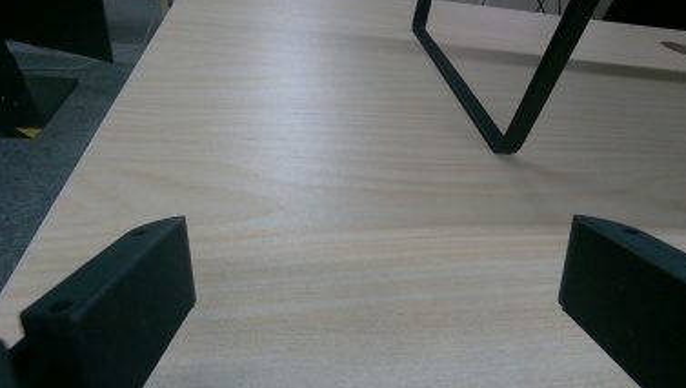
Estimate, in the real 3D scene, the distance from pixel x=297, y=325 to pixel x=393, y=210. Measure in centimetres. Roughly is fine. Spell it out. eight centimetres
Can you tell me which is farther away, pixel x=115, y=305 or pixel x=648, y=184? pixel x=648, y=184
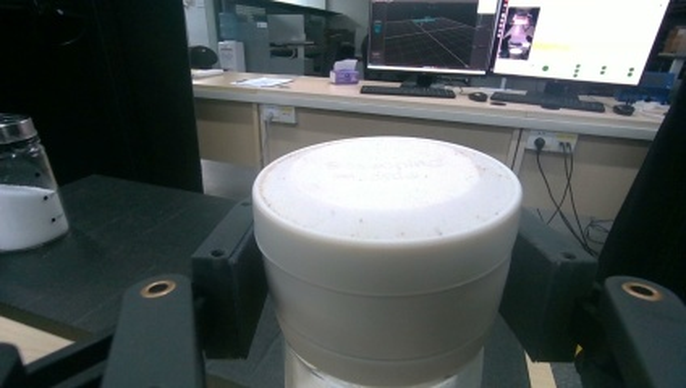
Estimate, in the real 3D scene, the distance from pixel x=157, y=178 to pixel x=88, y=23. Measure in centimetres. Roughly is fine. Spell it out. sixty-eight centimetres
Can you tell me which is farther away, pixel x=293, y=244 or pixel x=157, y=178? pixel x=157, y=178
